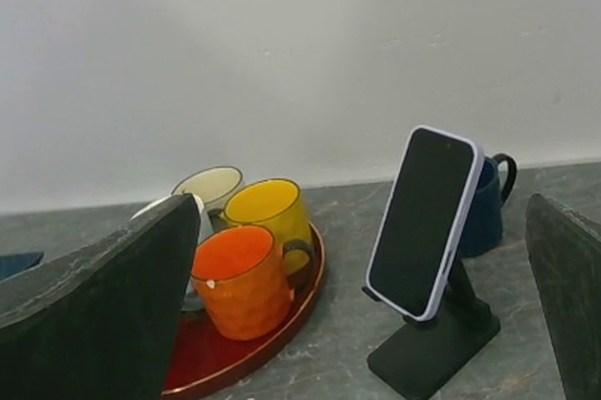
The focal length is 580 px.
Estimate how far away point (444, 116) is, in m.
0.791
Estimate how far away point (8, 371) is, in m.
0.071
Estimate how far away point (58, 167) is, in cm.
93.7
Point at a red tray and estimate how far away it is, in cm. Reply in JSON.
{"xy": [210, 363], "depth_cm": 56.5}
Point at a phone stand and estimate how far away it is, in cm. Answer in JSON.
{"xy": [424, 353], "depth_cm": 51.8}
